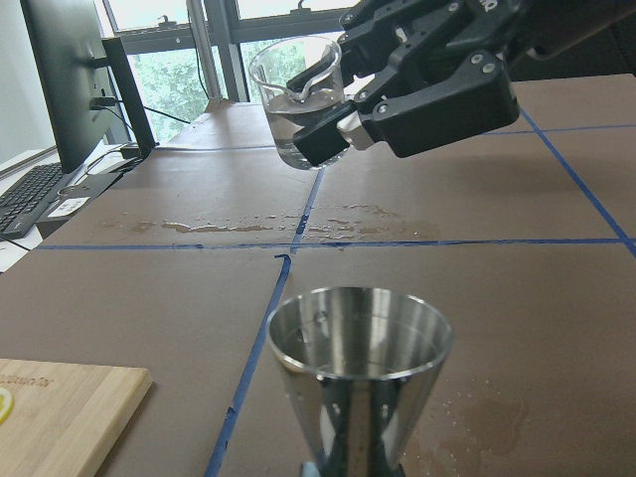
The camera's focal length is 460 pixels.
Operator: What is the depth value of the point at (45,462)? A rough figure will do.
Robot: ~34 centimetres
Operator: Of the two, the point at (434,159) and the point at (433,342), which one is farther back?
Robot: the point at (434,159)
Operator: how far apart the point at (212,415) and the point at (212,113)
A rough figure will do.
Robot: ~103 centimetres
